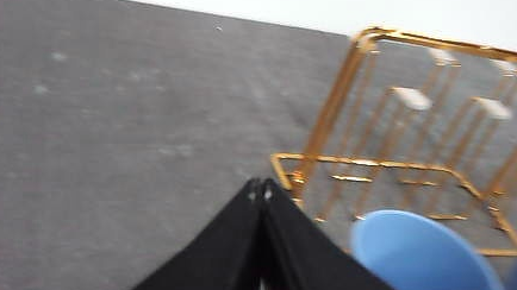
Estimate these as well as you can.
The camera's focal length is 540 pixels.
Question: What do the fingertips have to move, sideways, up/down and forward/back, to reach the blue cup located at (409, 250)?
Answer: 0.091 metres right, 0.137 metres down and 0.160 metres forward.

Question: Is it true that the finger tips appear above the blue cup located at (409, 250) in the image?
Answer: Yes.

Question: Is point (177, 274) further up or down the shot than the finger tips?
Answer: Down.

